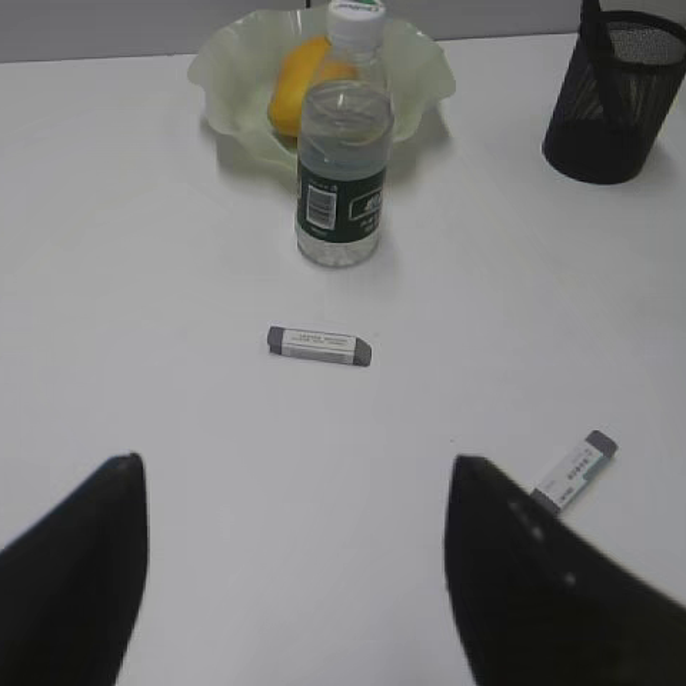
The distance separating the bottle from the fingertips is 33.1 centimeters.
